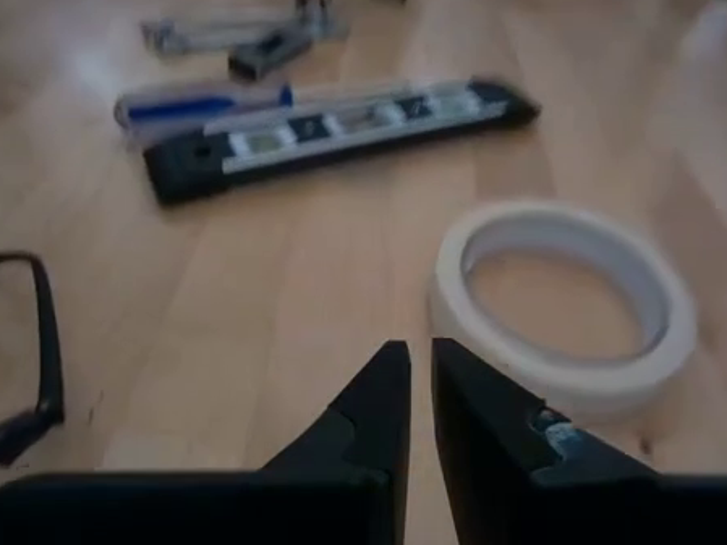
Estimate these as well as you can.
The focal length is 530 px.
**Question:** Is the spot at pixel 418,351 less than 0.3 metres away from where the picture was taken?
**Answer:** Yes

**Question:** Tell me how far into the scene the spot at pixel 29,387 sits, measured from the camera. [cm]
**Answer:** 18.0

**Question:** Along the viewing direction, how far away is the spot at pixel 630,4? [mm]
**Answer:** 500

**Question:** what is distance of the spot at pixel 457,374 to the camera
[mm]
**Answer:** 86

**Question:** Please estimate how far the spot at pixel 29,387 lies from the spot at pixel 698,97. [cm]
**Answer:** 43.9

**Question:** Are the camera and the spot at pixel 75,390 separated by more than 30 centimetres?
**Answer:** No

